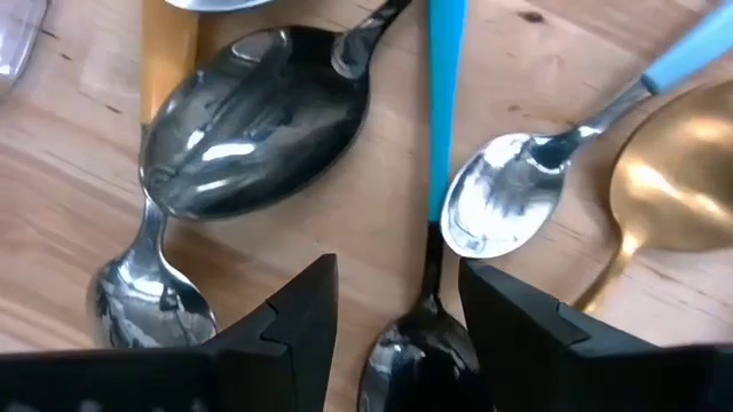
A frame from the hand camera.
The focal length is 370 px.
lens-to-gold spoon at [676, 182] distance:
10.3cm
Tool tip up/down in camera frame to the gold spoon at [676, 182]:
up
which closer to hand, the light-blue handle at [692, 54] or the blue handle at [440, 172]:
the blue handle
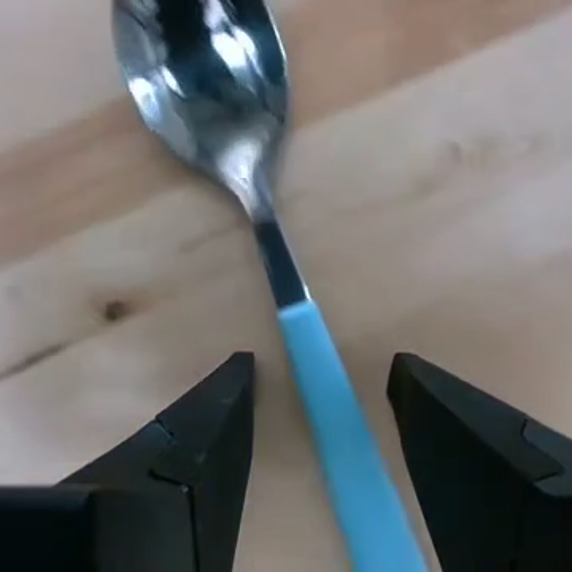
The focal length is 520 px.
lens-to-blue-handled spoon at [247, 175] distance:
8.4cm
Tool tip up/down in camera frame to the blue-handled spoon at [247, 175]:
up
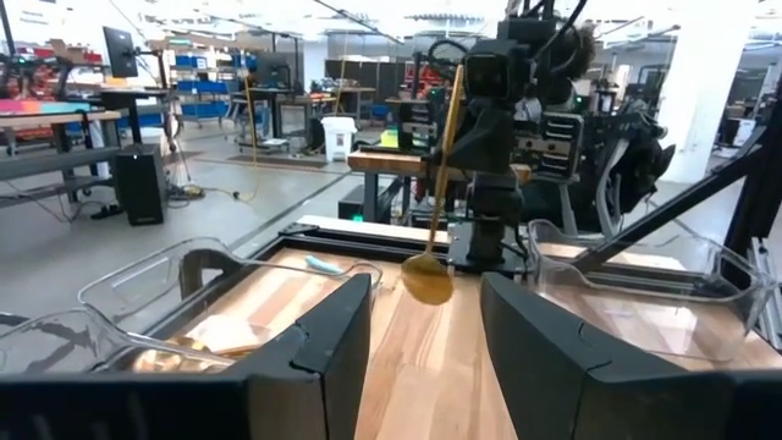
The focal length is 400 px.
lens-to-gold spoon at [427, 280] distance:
35.8cm
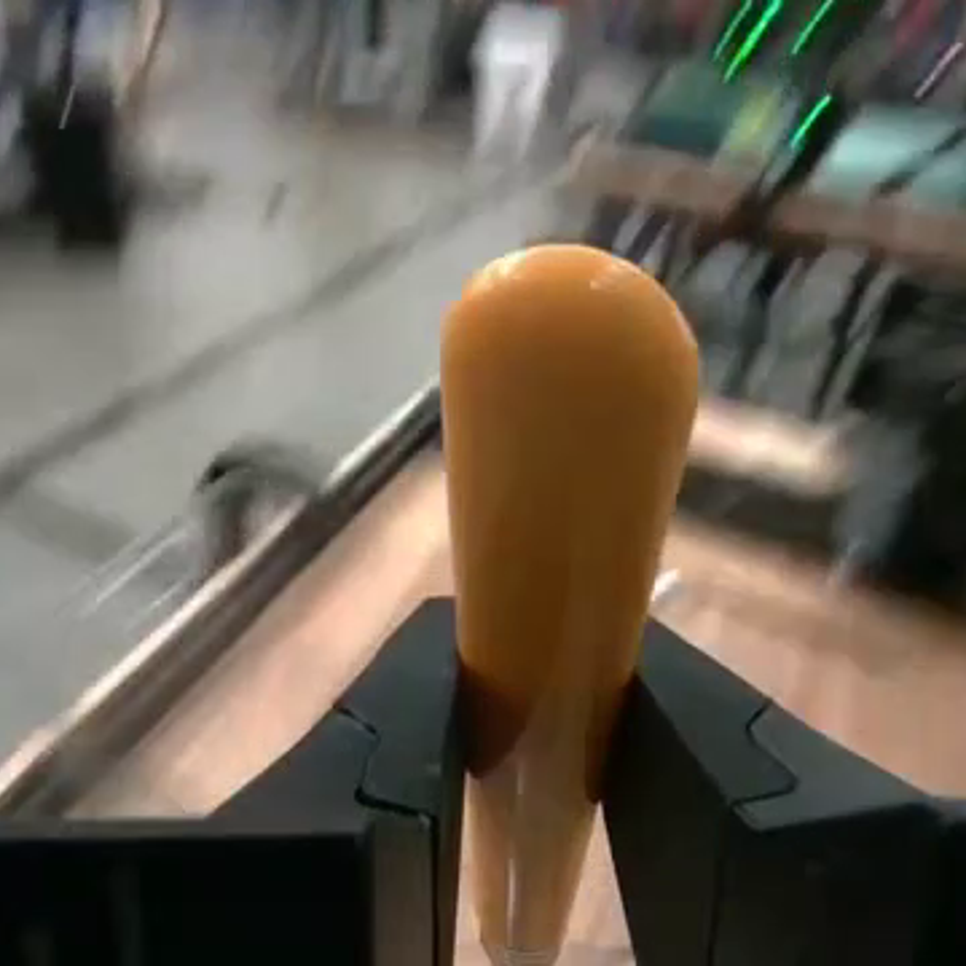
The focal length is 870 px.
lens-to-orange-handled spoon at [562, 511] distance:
6.9cm
